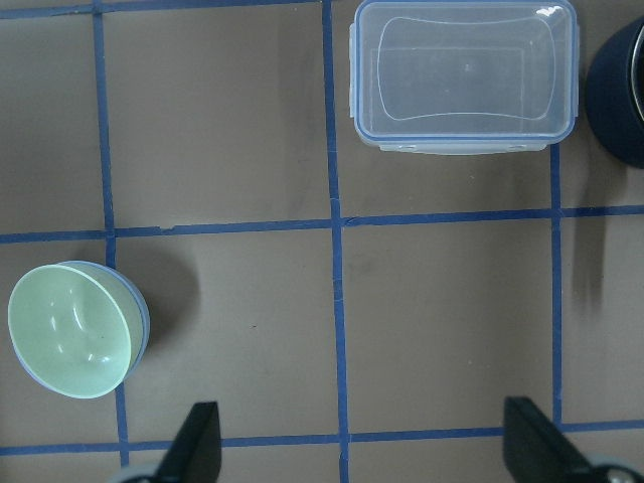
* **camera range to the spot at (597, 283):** 51 cm.
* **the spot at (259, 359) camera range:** 51 cm.
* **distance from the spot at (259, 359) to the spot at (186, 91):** 30 cm.
